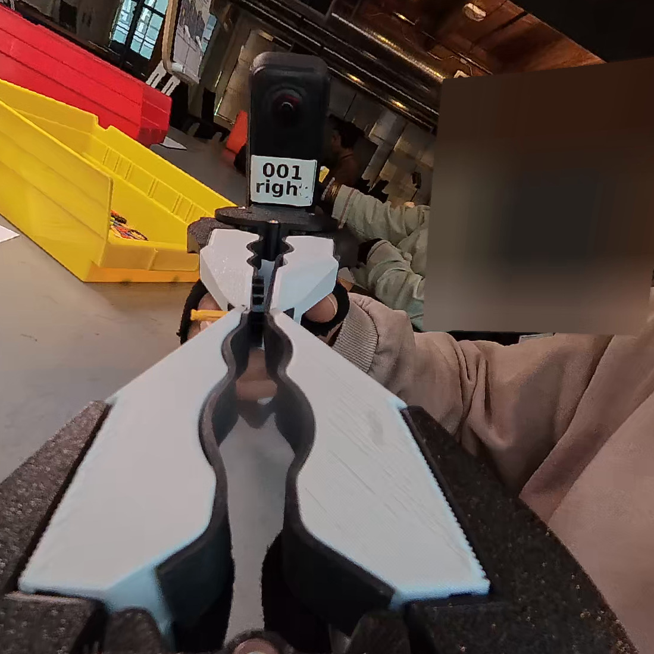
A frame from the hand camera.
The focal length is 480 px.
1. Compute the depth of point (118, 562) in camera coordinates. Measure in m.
0.061 meters
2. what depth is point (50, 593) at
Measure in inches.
2.2 inches
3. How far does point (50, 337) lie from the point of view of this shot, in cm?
32.4 centimeters
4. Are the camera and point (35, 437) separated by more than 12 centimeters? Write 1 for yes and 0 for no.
1
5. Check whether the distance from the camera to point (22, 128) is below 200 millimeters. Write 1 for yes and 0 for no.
0
